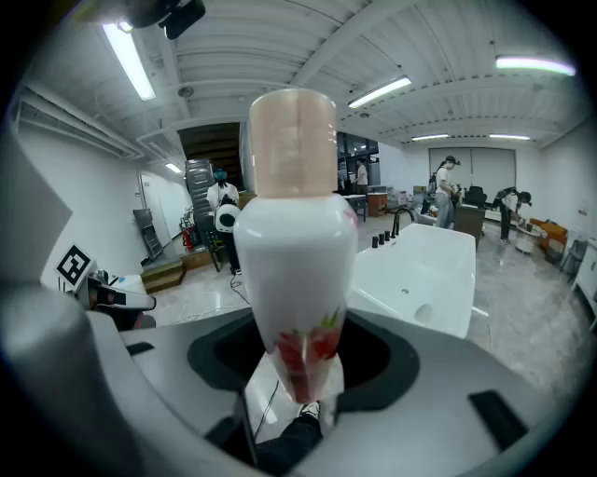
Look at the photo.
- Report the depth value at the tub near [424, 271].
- 1246 millimeters
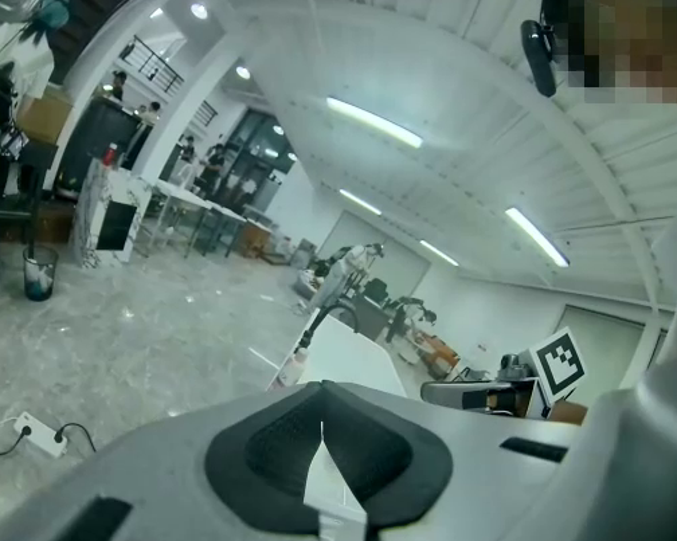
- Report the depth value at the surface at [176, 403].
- 722 millimeters
